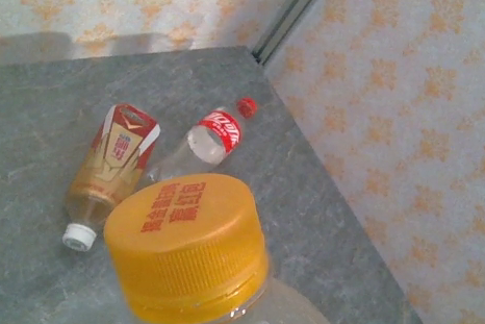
After the wrist spins the camera half a turn around its viewing axis, where would the white-labelled bottle at x=214, y=138 be relative to the orange label at x=115, y=162: right or left?
Options: right | left
left
With x increasing rightward, is the step dx from the orange label at x=115, y=162 to the image centre positive?
Options: no | yes
yes
